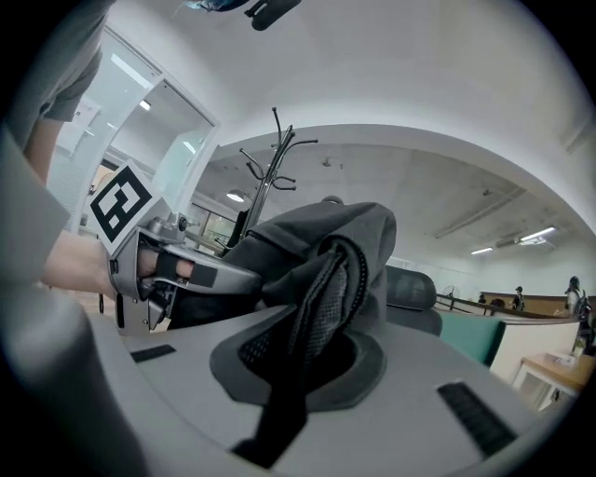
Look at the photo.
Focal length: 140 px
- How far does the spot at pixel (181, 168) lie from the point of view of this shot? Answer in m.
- about 1.285 metres
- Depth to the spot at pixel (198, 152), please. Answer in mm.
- about 1268 millimetres
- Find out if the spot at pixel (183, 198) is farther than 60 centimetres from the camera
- yes
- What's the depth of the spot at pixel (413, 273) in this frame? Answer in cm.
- about 51.1 centimetres
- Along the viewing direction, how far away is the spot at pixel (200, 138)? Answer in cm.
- about 133.8 centimetres
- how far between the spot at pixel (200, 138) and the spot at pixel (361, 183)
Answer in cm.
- about 346.5 centimetres
